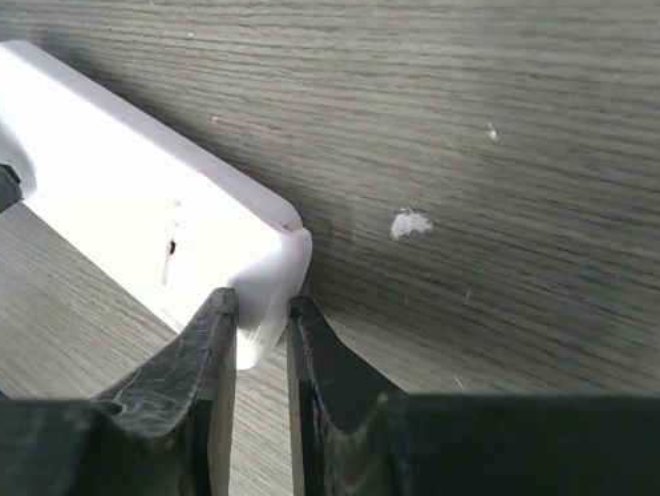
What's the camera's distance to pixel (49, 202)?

Its depth is about 186 millimeters.

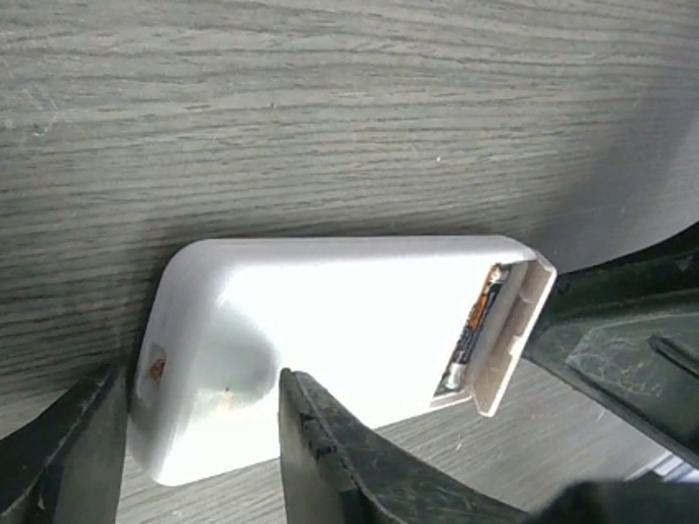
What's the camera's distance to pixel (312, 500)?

Its depth is about 96 millimeters.

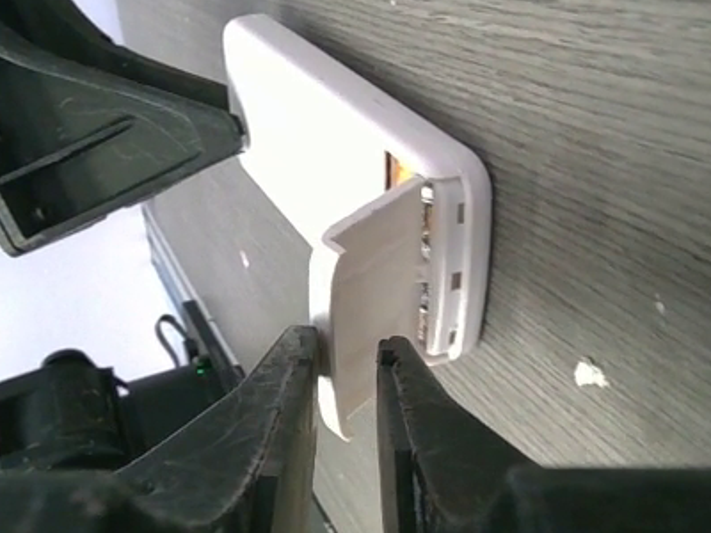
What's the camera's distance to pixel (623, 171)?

Its depth is about 124 millimeters.

